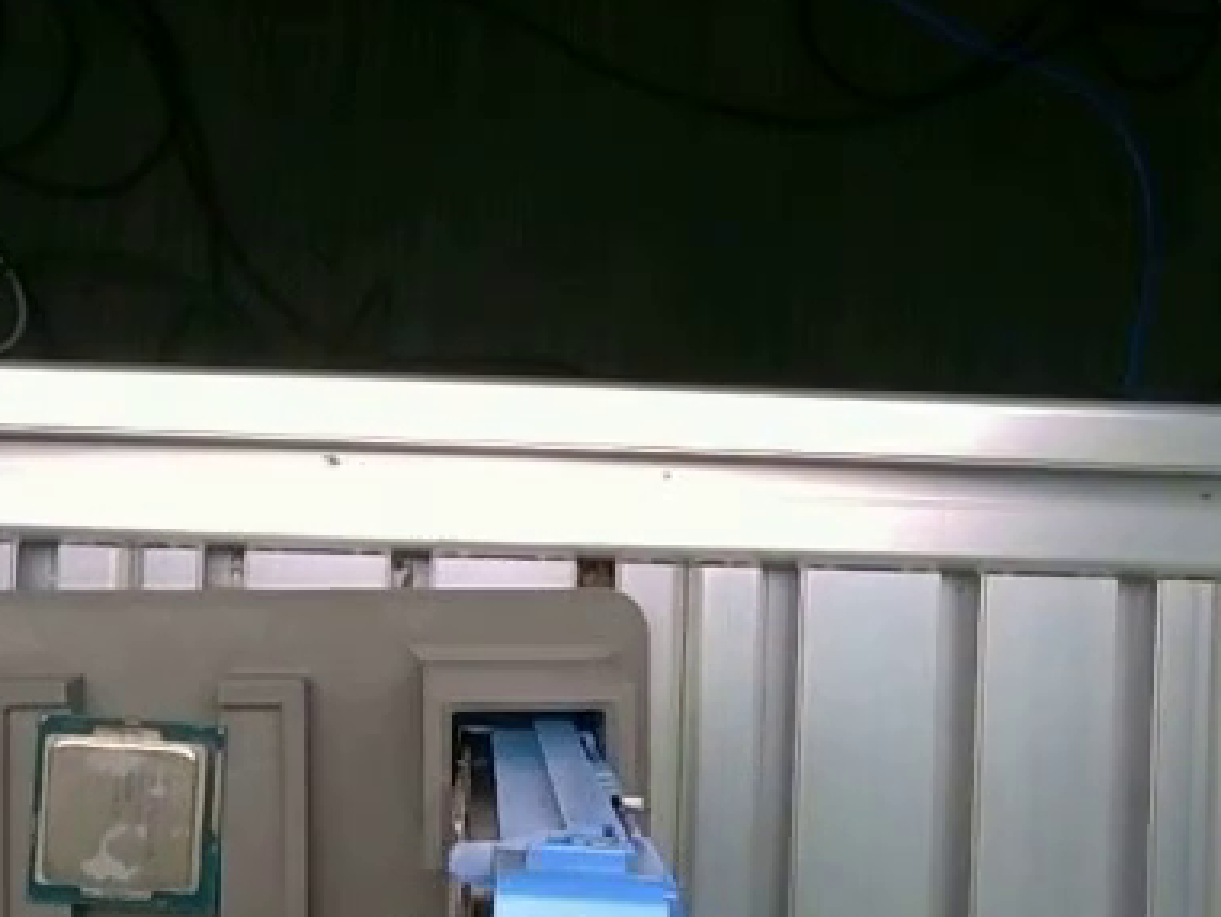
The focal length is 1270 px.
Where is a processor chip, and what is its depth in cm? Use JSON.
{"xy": [123, 790], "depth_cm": 25.1}
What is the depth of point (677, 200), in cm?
110.4
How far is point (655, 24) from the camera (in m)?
1.101
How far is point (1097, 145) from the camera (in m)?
1.119
